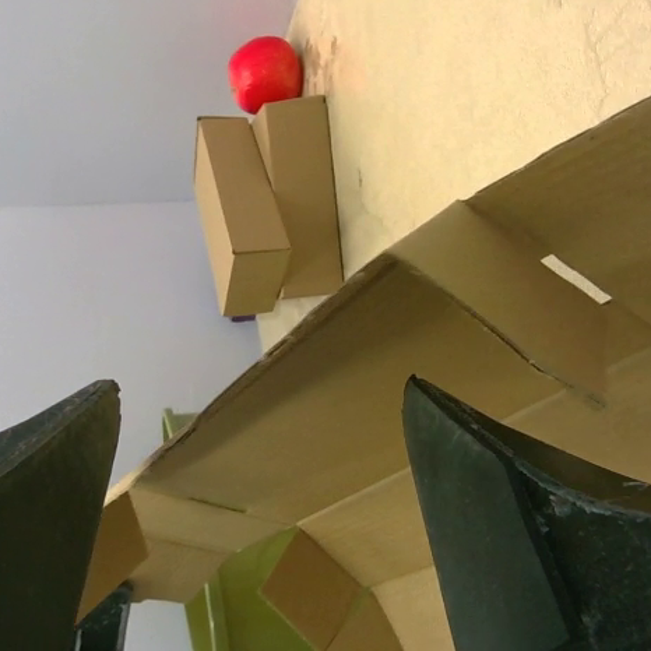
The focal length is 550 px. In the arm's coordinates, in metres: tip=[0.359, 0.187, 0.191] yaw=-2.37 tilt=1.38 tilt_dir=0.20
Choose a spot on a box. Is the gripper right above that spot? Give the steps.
Box: at (247, 245)
Where the gripper would land: (522, 364)
Gap right in the image: about -0.312 m
Gap up in the image: about -0.016 m (measured in the arm's xy plane; from this camera angle, the point appears above the landing spot)
Image right, in the arm's axes = (cos(yaw), sin(yaw)) = (cos(-2.37), sin(-2.37)) = (-0.717, -0.697)
Image up, in the arm's axes = (-sin(yaw), cos(yaw)) = (0.697, -0.717)
Move = gap right * image right + gap up * image up = -0.312 * (-0.717, -0.697) + (-0.016) * (0.697, -0.717) = (0.213, 0.229) m
Goal = tip + move = (0.359, 0.187) + (0.213, 0.229) = (0.572, 0.416) m
Length of the move = sqrt(0.213^2 + 0.229^2) = 0.313 m
Lined up (within 0.02 m)? 0.313 >= 0.02, so no
